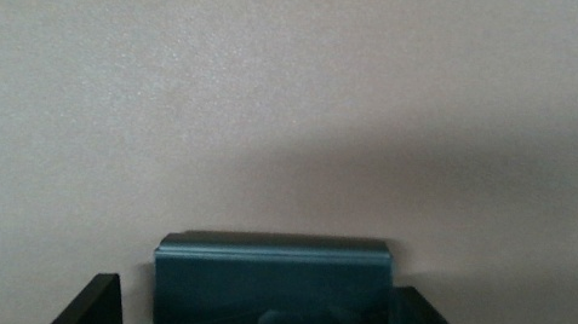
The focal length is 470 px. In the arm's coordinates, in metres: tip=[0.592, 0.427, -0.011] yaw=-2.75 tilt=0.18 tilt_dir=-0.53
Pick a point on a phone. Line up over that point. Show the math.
Phone: at (269, 320)
Where the gripper would land: (262, 288)
Offset right in the picture: about 0.006 m
Offset up in the picture: about -0.002 m
Picture right, in the arm's axes = (cos(yaw), sin(yaw)) = (cos(-2.75), sin(-2.75)) = (-0.924, -0.382)
Picture up, in the arm's axes = (-sin(yaw), cos(yaw)) = (0.382, -0.924)
Move = offset right * picture right + offset up * picture up = 0.006 * (-0.924, -0.382) + (-0.002) * (0.382, -0.924) = (-0.006, 0.000) m
Goal = tip + move = (0.592, 0.427) + (-0.006, 0.000) = (0.586, 0.427) m
Length of the move = sqrt((-0.006)^2 + 0.000^2) = 0.006 m
Already lined up (within 0.02 m)? 0.006 < 0.02, so yes
